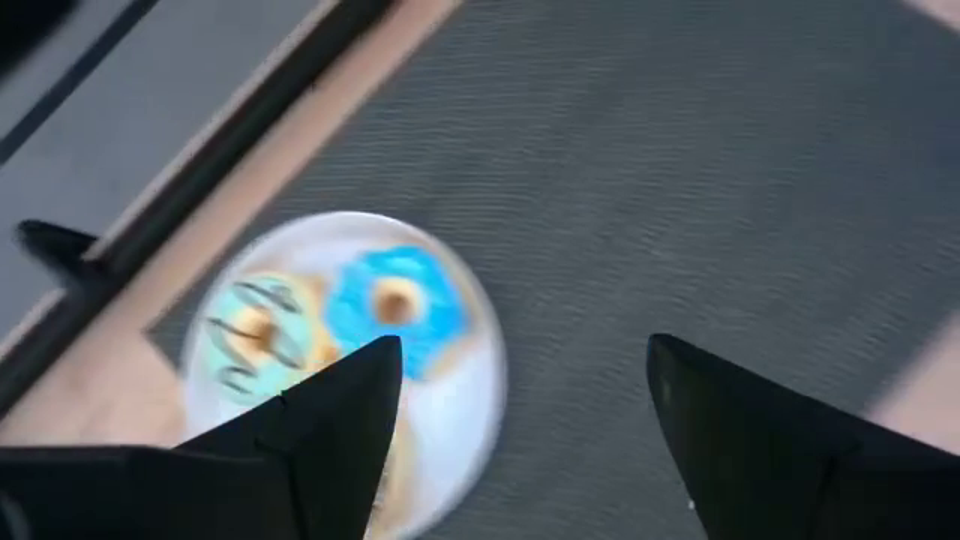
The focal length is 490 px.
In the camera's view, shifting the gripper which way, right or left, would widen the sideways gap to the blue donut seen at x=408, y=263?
right
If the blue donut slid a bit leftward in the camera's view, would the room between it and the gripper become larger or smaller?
larger
